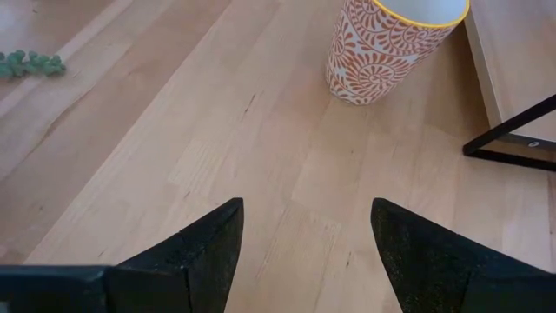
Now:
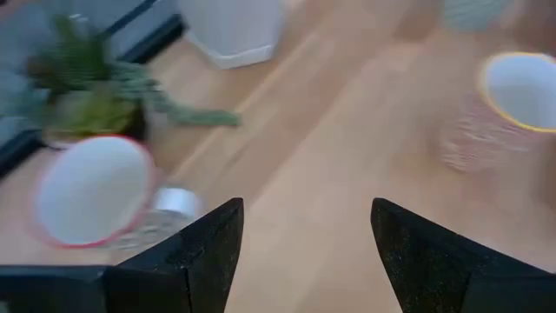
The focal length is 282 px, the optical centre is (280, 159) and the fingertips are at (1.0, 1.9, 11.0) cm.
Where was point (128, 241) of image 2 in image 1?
out of view
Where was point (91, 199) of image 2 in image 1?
out of view
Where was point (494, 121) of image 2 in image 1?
[376, 22]
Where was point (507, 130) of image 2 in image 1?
[392, 32]
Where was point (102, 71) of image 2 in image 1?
out of view
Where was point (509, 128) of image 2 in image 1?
[393, 28]
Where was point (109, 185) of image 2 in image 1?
out of view
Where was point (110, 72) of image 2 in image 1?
out of view
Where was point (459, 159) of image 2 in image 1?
[348, 86]
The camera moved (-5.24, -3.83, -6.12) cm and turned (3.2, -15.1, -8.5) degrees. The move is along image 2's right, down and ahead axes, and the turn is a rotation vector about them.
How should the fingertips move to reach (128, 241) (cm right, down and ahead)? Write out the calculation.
Match in image 1: out of view, so can't triangulate
Depth by eye ~ 18.7 cm
Right of the camera = (x - centre x) * depth / focal length = (128 - 280) * 18.7 / 282 = -10.1 cm
Down from the camera = (y - centre y) * depth / focal length = (241 - 159) * 18.7 / 282 = 5.4 cm
From the fingertips = (right, down, depth) - fingertips = (-10.1, 5.4, 18.7) - (1.0, 1.9, 11.0) = (-11.1, 3.5, 7.7) cm
Would the fingertips close on that exact spot? no
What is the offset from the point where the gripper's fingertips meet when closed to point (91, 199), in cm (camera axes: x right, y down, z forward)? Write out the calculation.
Match in image 1: out of view, so can't triangulate
Depth by eye ~ 18.4 cm
Right of the camera = (x - centre x) * depth / focal length = (91 - 280) * 18.4 / 282 = -12.3 cm
Down from the camera = (y - centre y) * depth / focal length = (199 - 159) * 18.4 / 282 = 2.6 cm
From the fingertips = (right, down, depth) - fingertips = (-12.3, 2.6, 18.4) - (1.0, 1.9, 11.0) = (-13.3, 0.7, 7.4) cm
Would the fingertips close on that exact spot? no
